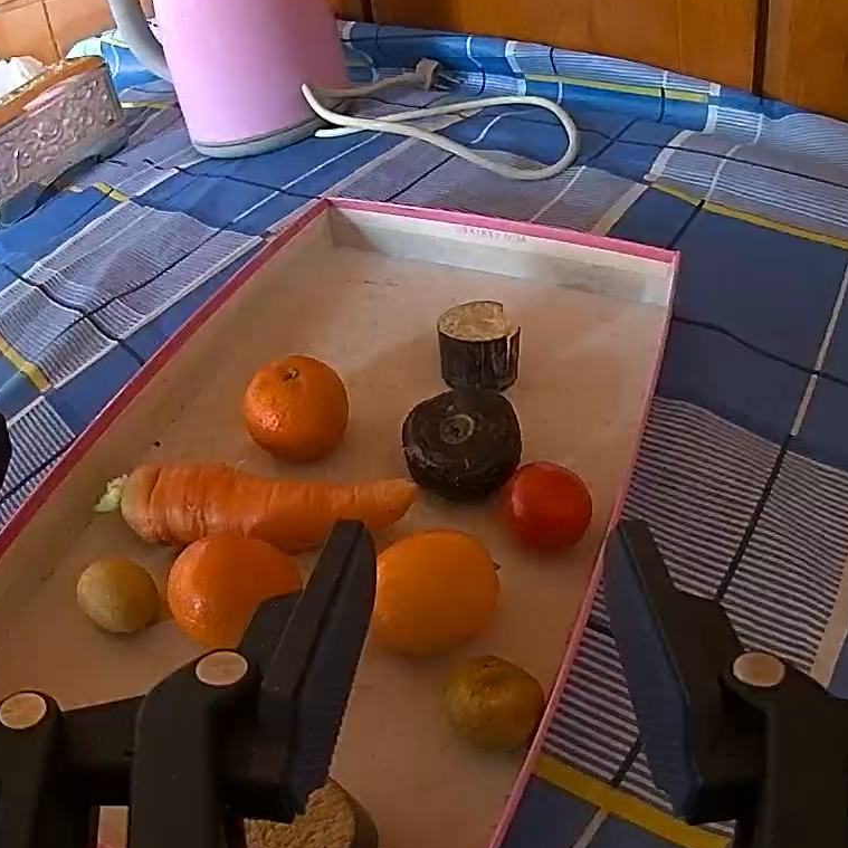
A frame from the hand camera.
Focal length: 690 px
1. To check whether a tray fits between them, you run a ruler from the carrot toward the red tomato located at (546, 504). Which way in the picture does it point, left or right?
right
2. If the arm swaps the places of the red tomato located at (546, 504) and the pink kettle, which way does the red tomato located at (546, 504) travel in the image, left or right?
left
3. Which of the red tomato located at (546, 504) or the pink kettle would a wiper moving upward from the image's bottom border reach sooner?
the red tomato
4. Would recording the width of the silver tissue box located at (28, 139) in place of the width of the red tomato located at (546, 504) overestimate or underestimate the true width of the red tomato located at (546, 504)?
overestimate
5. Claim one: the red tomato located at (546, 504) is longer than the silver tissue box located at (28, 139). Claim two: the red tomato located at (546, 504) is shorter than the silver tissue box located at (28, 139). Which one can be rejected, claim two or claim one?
claim one
